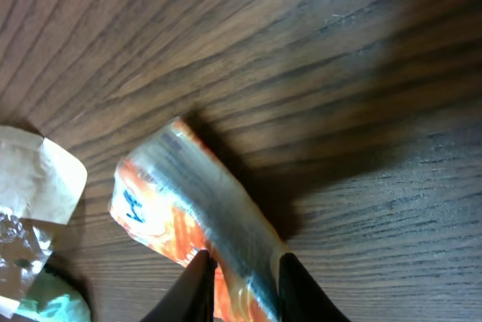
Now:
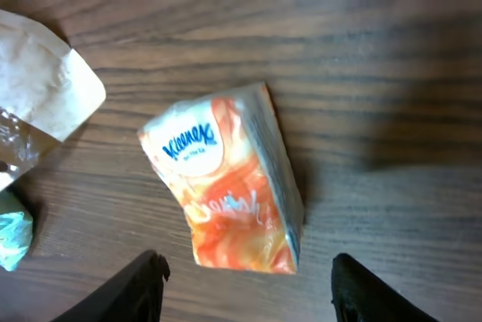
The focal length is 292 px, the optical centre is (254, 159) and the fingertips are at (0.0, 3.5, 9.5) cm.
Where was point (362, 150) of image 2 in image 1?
[329, 148]
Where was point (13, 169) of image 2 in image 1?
[35, 262]
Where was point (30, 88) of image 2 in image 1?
[18, 187]
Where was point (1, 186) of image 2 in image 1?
[31, 279]
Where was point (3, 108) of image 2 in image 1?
[1, 213]
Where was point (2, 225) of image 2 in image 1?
[53, 311]
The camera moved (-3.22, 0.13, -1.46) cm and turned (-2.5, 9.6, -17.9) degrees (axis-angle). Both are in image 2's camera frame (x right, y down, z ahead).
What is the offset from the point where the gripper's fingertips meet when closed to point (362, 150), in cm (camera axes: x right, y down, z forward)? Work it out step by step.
In image 1: (329, 148)
Lens distortion: small
Without the rotation = (329, 148) rotated by (2.5, -9.6, 17.9) degrees = (281, 151)
Shift in x = 281 − 362 = -81 px
Pixels from centre = 281 − 254 = 27 px
Depth = (focal length × move right − pixels from centre × move ahead) ÷ shift = (292 × (-3.22) − 27 × (-1.46)) ÷ (-81) = (-940.24 − (-39.42)) ÷ (-81) = -900.82 ÷ (-81) = 11.1 cm
Right of the camera = (x − centre x) × depth ÷ focal length = (362 − 254) × 11.1 ÷ 292 = 4.1 cm
Down from the camera = (y − centre y) × depth ÷ focal length = (150 − 159) × 11.1 ÷ 292 = -0.3 cm
Offset = (right, down, depth) − fingertips = (4.1, -0.3, 11.1) − (0.0, 3.5, 9.5) = (4.1, -3.8, 1.6) cm
Between the fingers? no
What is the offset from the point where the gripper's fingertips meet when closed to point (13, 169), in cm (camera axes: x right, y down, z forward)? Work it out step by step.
In image 1: (35, 262)
Lens distortion: small
Without the rotation = (35, 262) rotated by (2.5, -9.6, 17.9) degrees = (-74, 173)
Shift in x = -74 − 13 = -87 px
Pixels from centre = -74 − 254 = -328 px
Depth = (focal length × move right − pixels from centre × move ahead) ÷ shift = (292 × (-3.22) − (-328) × (-1.46)) ÷ (-87) = (-940.24 − 478.88) ÷ (-87) = -1419.12 ÷ (-87) = 16.3 cm
Right of the camera ≈ -13.6 cm
Down from the camera ≈ 0.6 cm
Offset = (right, down, depth) − fingertips = (-13.6, 0.6, 16.3) − (0.0, 3.5, 9.5) = (-13.6, -2.9, 6.8) cm
Between the fingers? no
